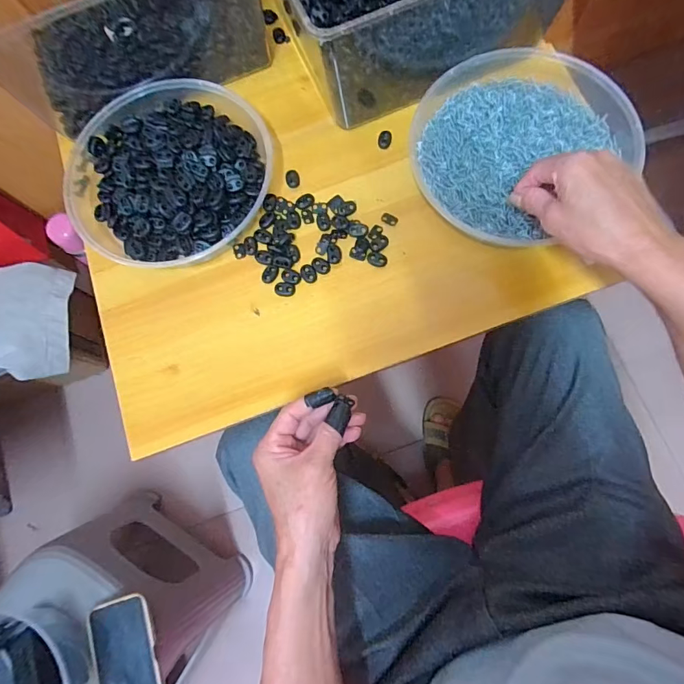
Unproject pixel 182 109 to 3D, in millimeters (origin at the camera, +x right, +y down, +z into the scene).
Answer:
(-189, -275, 504)

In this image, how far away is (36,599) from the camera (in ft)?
1.890

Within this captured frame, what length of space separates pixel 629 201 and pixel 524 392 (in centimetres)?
23.8

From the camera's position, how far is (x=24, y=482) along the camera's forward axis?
3.249 ft

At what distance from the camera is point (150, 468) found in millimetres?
1039

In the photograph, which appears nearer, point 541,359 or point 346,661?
point 346,661

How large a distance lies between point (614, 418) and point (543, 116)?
0.341 metres

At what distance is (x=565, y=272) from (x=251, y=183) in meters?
0.352

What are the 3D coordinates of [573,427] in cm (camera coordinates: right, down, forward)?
(25.0, 9.2, 46.0)

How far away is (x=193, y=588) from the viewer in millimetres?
730

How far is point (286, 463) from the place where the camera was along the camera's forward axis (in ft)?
1.146

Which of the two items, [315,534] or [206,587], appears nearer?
[315,534]

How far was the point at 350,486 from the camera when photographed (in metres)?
0.484

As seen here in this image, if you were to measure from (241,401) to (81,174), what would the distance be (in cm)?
34.1

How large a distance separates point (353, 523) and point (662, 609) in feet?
0.980

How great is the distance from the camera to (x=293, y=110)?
0.518 m

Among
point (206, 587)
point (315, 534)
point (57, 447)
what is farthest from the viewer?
point (57, 447)

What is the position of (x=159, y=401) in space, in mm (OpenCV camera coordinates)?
(-188, 62, 440)

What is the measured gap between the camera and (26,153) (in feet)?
2.556

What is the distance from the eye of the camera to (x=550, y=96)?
0.476m

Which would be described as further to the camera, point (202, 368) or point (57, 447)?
point (57, 447)

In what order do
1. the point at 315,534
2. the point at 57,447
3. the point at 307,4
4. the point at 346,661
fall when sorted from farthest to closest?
the point at 57,447, the point at 307,4, the point at 346,661, the point at 315,534

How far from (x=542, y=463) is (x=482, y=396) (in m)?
0.122
